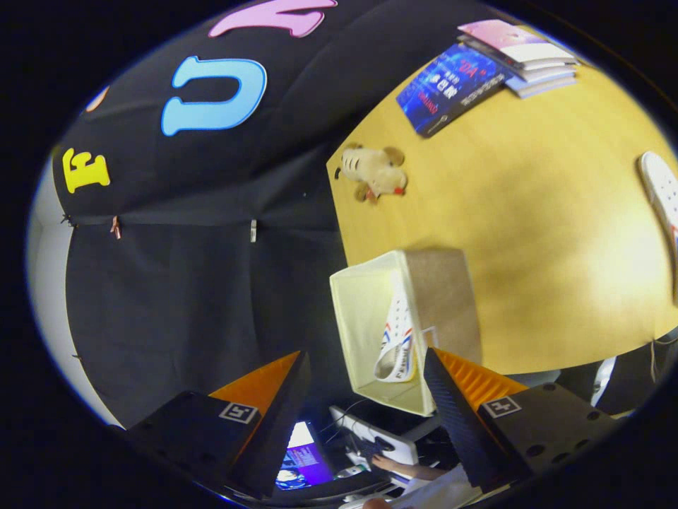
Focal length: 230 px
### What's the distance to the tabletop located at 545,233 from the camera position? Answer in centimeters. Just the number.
23.7

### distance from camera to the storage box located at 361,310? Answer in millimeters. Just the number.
436

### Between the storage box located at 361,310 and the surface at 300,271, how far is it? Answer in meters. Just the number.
0.633

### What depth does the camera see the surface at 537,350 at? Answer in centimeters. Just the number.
23.4

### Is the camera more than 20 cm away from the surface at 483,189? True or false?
True.

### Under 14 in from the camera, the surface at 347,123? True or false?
False.

